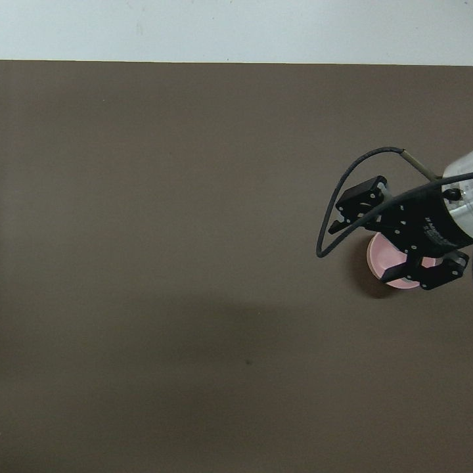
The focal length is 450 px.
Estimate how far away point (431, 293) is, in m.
0.865
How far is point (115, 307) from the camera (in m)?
0.861
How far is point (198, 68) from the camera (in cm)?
93.1
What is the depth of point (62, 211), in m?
0.887
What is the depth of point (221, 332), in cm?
85.8
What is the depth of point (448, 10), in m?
0.959
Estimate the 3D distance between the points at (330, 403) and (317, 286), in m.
0.218
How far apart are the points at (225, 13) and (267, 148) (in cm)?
31.2
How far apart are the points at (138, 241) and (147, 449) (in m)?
0.385
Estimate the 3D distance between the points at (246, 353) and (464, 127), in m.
0.639
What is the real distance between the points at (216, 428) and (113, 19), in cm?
84.6
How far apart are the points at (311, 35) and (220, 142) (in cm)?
30.6
